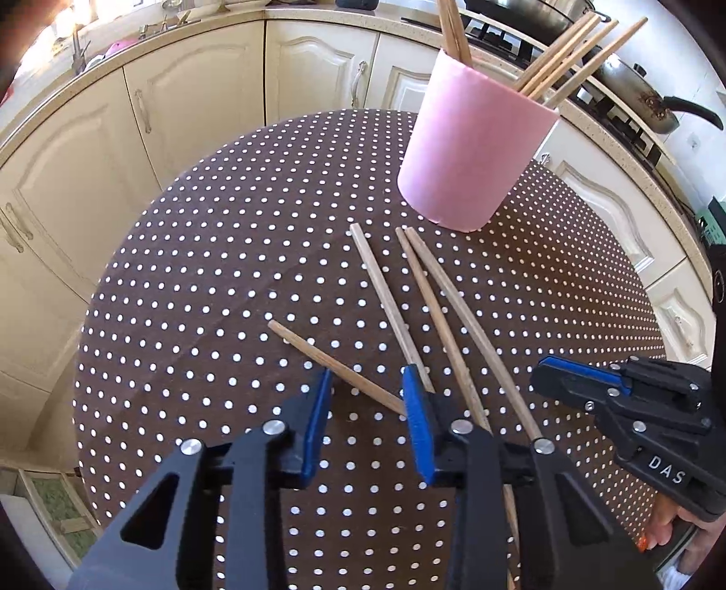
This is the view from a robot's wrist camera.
Question: Could you work out the distance between the spot at pixel (x=241, y=448) and the spot at pixel (x=207, y=126)?
A. 74.9 inches B. 35.1 inches
Answer: B

Question: How far away does the spot at pixel (x=241, y=448) sit from the point where this was shot?
A. 2.6 inches B. 4.1 inches C. 1.6 inches D. 1.0 inches
Answer: A

Question: Looking at this photo, what's the depth of the spot at pixel (x=207, y=126)?
A. 8.0 inches B. 4.7 inches C. 23.8 inches D. 13.8 inches
Answer: C

Question: If I drew a straight line from the spot at pixel (x=537, y=110) to the spot at pixel (x=488, y=206), how long would it be?
A. 4.2 inches B. 5.9 inches C. 8.3 inches D. 3.0 inches
Answer: D

Question: I'd like to know which is nearer the camera: the spot at pixel (x=488, y=206) or the spot at pixel (x=448, y=113).
A. the spot at pixel (x=488, y=206) B. the spot at pixel (x=448, y=113)
Answer: B

Question: In this image, which is closer: the spot at pixel (x=537, y=110) or the spot at pixel (x=161, y=287)?
A. the spot at pixel (x=537, y=110) B. the spot at pixel (x=161, y=287)
Answer: A

